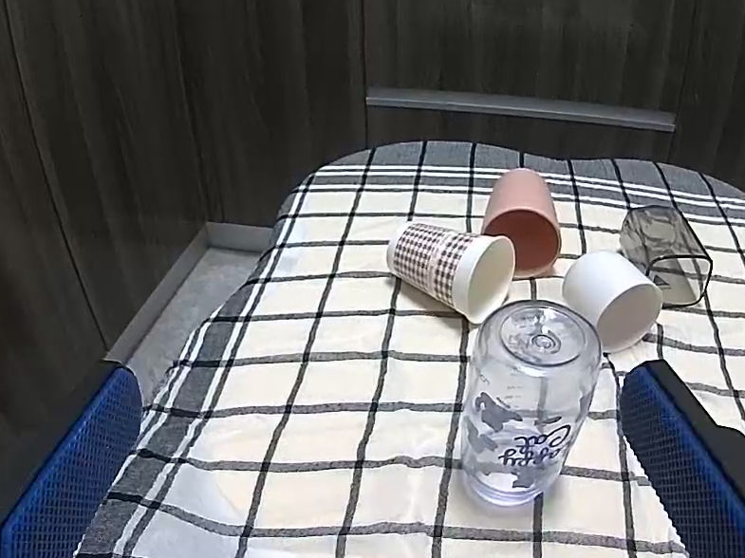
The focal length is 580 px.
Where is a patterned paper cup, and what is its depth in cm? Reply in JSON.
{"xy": [469, 273], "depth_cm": 43.6}
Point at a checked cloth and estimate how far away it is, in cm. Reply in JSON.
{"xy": [289, 495], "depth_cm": 32.8}
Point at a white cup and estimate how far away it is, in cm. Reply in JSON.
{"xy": [605, 286], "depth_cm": 41.7}
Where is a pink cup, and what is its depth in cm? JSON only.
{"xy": [521, 213], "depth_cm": 49.8}
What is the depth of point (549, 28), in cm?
95.2
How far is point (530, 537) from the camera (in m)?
0.297
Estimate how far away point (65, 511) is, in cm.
7.2
